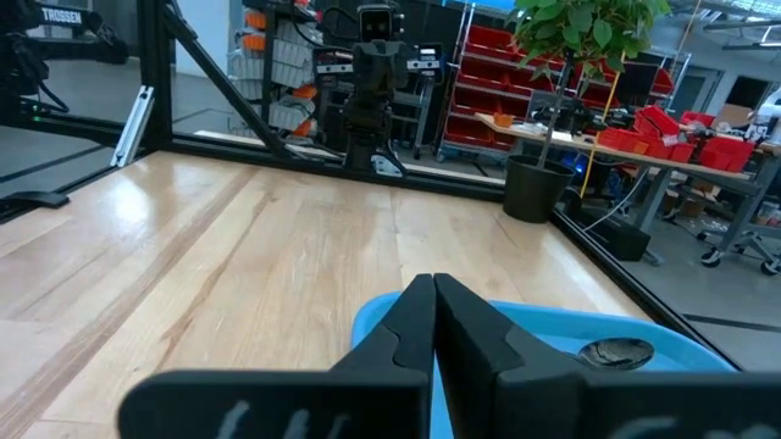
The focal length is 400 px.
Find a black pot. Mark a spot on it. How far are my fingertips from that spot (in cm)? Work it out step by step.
Where the fingertips would meet: at (429, 288), depth ≈ 10.9 cm
Black pot: at (535, 184), depth ≈ 64.9 cm
Forward = object depth - fingertip depth = 64.9 - 10.9 = 54.0 cm
Right of the fingertips ≈ 22.5 cm
Down from the fingertips ≈ -7.9 cm
Total distance = √(forward² + right² + down²) = √(54.0² + 22.5² + (-7.9)²) = 59.0 cm
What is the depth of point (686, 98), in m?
4.429
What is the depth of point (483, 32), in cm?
393.4
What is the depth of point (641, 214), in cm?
293.7
